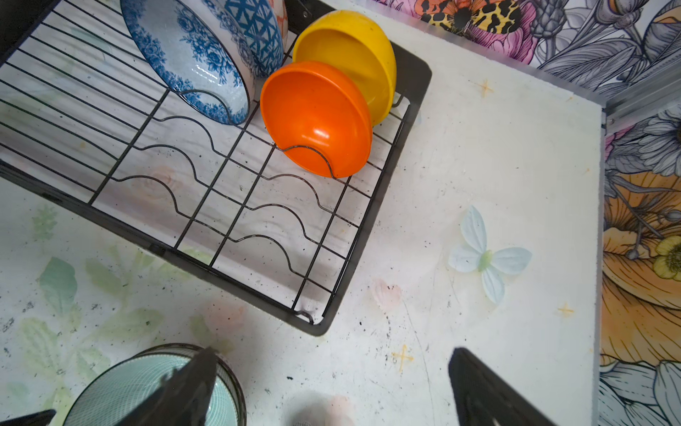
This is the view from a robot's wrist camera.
The distance from the camera to pixel column 525, row 389 is 28.4 centimetres.
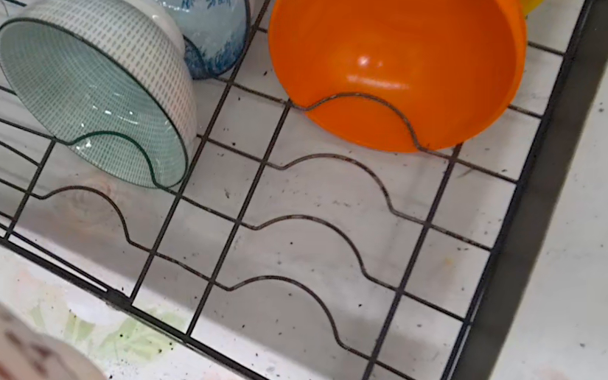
The distance from the camera to pixel column 369, row 328 is 27.9 centimetres.
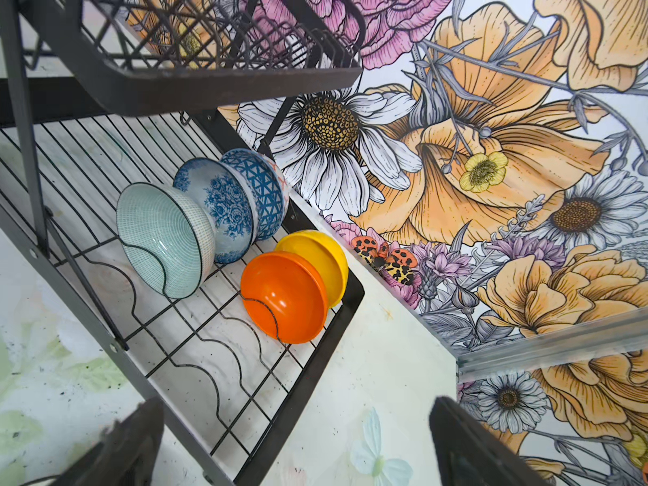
The distance from the camera to pixel column 528, row 280 is 51.8 centimetres.
